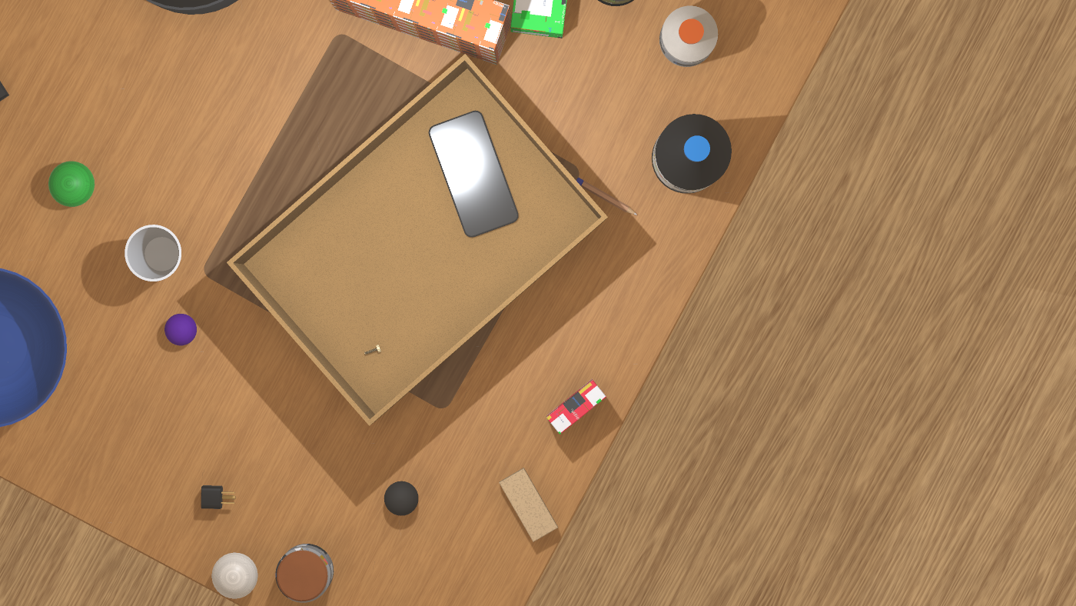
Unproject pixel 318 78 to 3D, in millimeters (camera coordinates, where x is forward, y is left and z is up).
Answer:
(4754, 273, 278)

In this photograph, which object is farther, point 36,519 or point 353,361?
point 36,519

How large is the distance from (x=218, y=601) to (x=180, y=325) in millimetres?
1044

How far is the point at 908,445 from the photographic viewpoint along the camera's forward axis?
5.672 metres

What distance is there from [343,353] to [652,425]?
1015 millimetres

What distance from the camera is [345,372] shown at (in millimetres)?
4752

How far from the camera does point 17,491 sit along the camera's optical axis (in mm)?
5673

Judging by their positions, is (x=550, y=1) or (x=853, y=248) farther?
(x=853, y=248)

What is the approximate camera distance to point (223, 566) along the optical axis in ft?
15.437

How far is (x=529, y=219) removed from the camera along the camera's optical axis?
4.751 m

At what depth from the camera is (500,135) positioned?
4751 millimetres

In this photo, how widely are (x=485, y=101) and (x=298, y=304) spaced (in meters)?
0.342

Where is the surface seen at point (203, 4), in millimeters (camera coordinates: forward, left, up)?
(4750, 416, 371)

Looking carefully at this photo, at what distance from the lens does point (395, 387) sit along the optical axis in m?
4.752

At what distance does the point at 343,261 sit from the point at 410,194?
118mm

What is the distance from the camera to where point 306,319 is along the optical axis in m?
4.751
